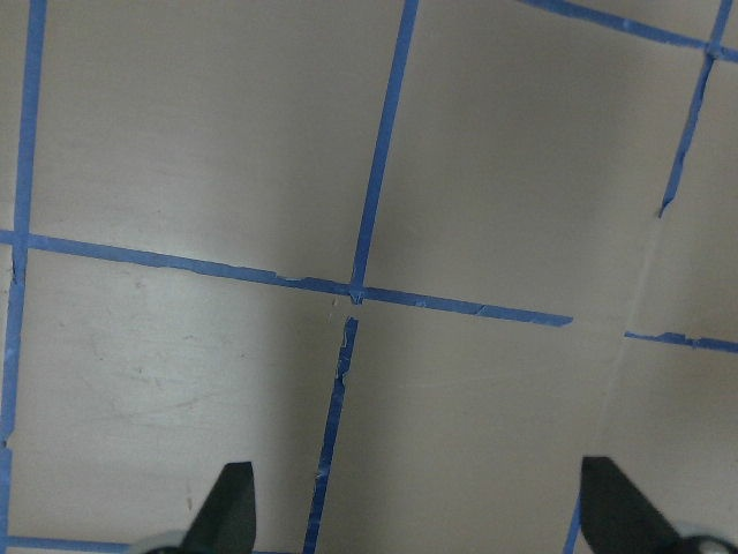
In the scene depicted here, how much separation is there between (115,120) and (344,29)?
0.557 ft

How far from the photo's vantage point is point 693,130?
43.4cm

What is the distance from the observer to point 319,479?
444 mm

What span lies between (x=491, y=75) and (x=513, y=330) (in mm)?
202

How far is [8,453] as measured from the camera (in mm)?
400

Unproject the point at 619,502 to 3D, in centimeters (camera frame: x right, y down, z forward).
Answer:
(5.6, 5.1, 12.2)

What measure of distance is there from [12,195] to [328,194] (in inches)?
8.50

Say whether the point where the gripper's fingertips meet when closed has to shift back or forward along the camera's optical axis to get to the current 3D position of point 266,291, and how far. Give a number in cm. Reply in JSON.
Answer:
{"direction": "forward", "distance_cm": 24.5}

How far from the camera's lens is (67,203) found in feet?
1.22

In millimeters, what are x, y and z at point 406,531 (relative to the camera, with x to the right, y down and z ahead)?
(30, 220, 467)

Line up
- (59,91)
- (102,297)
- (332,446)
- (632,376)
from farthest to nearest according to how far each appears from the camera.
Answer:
(632,376) > (332,446) > (102,297) > (59,91)

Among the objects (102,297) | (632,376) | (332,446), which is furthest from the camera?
(632,376)

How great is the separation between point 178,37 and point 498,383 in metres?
0.36

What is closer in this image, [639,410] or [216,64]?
[216,64]

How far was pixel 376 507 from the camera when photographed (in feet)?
1.50

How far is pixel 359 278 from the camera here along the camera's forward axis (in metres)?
0.41

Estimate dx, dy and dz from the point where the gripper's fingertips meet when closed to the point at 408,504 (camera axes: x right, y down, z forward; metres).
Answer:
(0.019, 0.138, 0.302)

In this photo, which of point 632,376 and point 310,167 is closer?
point 310,167

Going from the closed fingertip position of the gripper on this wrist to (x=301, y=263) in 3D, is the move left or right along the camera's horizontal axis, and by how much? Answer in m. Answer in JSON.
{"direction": "left", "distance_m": 0.066}

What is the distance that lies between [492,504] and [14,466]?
38.9 cm

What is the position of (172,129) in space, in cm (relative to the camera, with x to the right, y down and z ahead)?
(-13.9, -10.4, 37.2)

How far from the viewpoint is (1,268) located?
373 mm

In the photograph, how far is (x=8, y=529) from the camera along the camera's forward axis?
411 millimetres

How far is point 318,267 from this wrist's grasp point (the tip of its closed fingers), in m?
0.26

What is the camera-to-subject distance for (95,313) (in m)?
0.39

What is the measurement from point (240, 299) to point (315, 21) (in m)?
0.21
